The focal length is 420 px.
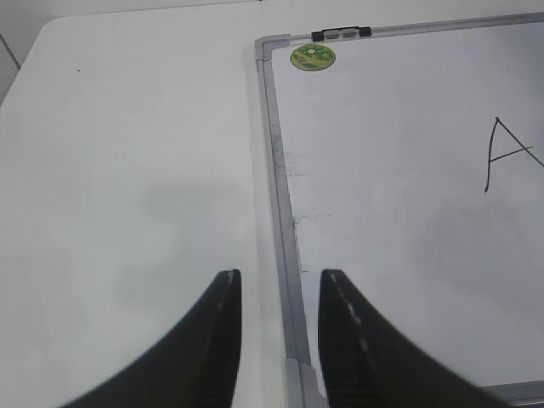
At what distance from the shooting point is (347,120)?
0.412m

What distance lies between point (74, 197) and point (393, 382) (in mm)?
341

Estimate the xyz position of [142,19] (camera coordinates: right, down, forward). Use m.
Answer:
(-0.166, -0.217, 0.529)

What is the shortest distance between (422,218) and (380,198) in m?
0.037

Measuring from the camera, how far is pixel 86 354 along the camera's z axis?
272 mm

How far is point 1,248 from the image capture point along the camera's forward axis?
32.1cm

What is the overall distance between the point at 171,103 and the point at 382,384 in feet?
1.319

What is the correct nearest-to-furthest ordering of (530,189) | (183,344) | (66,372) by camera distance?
(183,344)
(66,372)
(530,189)

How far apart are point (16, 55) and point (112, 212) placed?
338mm

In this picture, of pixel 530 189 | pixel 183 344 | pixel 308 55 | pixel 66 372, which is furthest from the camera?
pixel 308 55

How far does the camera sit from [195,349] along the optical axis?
0.250ft

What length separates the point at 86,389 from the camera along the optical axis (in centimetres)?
25.9

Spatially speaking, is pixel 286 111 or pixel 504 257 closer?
pixel 504 257

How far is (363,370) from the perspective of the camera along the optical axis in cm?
7.5

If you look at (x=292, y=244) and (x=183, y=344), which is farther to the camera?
(x=292, y=244)

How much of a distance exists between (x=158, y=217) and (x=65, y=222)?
73 millimetres

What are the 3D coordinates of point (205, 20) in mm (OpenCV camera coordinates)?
(-87, -216, 529)

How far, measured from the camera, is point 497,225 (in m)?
0.335

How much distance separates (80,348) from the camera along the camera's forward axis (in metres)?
0.274

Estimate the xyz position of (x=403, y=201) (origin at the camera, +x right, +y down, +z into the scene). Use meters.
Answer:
(0.108, 0.008, 0.350)

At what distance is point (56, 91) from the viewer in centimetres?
43.9

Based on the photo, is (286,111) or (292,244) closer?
(292,244)

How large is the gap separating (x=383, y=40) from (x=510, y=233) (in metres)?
0.277
